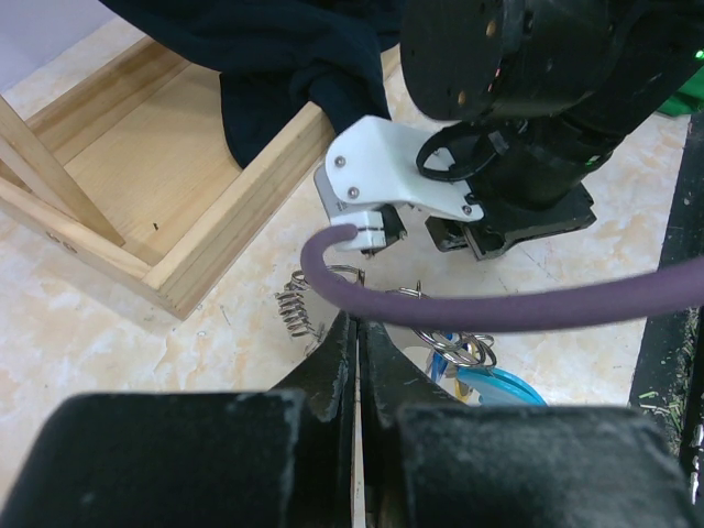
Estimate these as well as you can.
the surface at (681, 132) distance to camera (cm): 41.4
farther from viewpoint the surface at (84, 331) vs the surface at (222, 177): surface at (222, 177)
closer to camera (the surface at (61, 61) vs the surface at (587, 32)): surface at (587, 32)
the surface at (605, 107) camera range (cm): 17.0
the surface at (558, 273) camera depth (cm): 34.0
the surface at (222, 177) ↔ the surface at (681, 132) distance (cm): 44.5
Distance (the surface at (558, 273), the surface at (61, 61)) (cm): 61.7
